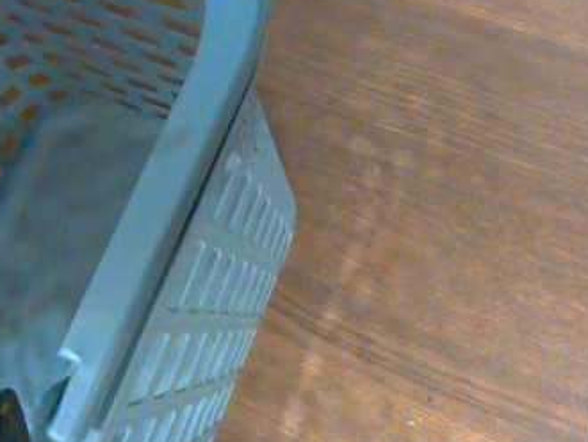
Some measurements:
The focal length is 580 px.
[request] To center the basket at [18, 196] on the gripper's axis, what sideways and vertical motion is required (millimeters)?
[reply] Left 228 millimeters, down 111 millimeters.
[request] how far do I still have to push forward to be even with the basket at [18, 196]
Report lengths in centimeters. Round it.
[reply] 33 centimeters.
